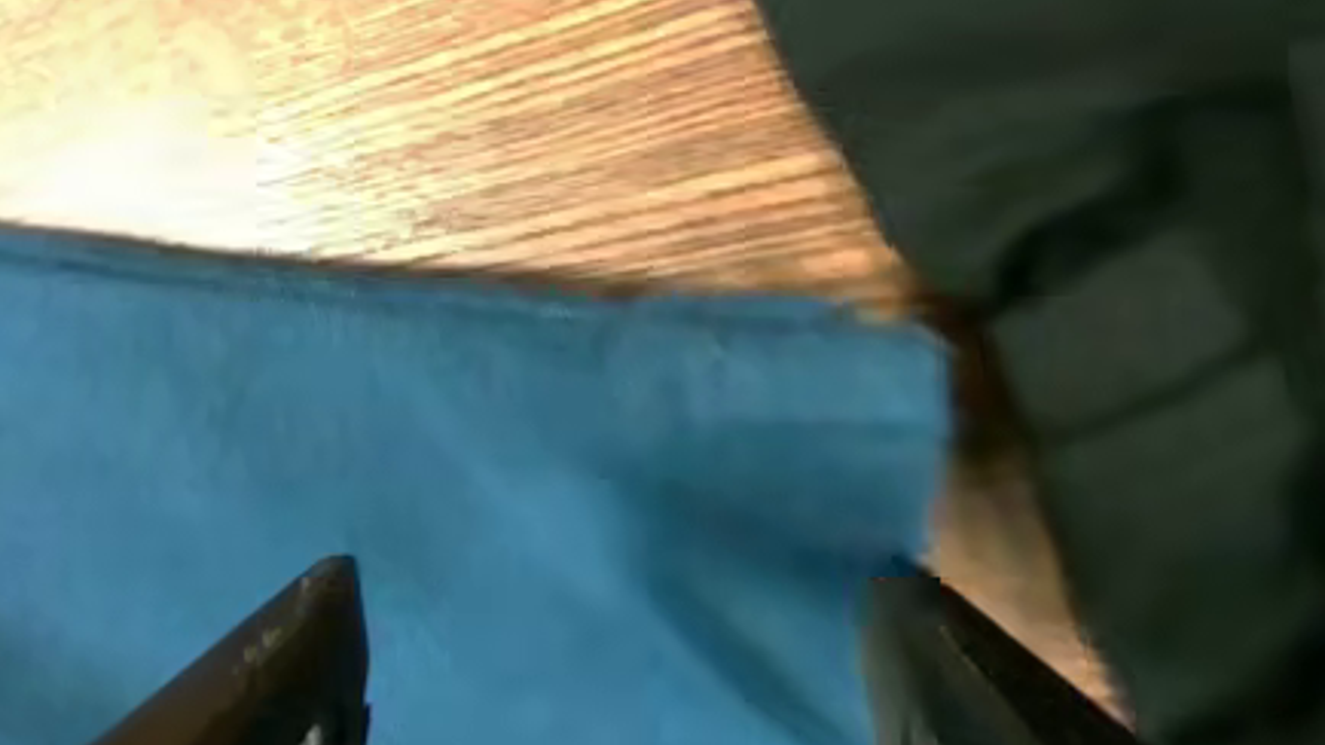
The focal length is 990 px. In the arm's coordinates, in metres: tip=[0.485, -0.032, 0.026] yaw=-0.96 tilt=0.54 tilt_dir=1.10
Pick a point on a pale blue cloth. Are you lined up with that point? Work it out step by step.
Pale blue cloth: at (32, 435)
Going straight down, the gripper lands at: (702, 531)
Error right in the image ≈ -0.112 m
Error up in the image ≈ 0.005 m
Image right, in the arm's axes = (cos(yaw), sin(yaw)) = (cos(-0.96), sin(-0.96)) = (0.574, -0.819)
Image up, in the arm's axes = (-sin(yaw), cos(yaw)) = (0.819, 0.574)
Move = error right * image right + error up * image up = -0.112 * (0.574, -0.819) + 0.005 * (0.819, 0.574) = (-0.060, 0.095) m
Goal = tip + move = (0.485, -0.032) + (-0.060, 0.095) = (0.425, 0.063) m
Length of the move = sqrt((-0.060)^2 + 0.095^2) = 0.112 m
Lined up (within 0.02 m)? 0.112 >= 0.02, so no
